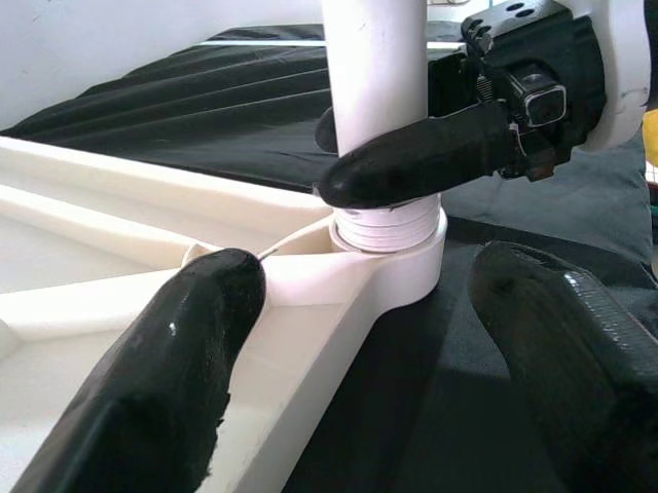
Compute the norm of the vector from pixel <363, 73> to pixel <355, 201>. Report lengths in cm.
It comes to 4.6 cm.

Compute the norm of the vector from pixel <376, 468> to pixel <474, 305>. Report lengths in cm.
It comes to 9.6 cm.

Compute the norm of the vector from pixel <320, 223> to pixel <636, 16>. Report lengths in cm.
It comes to 15.1 cm.

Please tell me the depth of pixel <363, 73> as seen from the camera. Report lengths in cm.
Depth: 14.9 cm.

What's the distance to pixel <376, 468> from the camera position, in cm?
That's 16.2 cm.

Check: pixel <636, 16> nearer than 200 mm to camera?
yes

